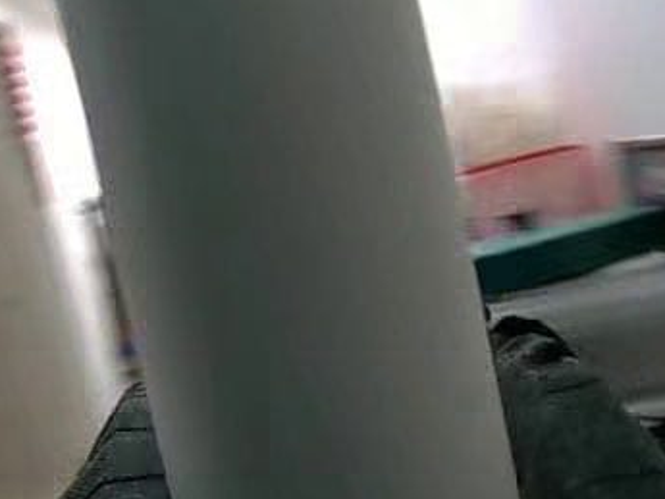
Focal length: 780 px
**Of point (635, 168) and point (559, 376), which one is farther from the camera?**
point (635, 168)

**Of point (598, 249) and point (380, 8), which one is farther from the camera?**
point (598, 249)

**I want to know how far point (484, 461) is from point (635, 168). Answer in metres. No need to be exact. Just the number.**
1.09

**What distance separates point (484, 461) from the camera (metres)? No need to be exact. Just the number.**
0.06

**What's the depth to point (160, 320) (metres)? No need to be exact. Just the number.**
0.06

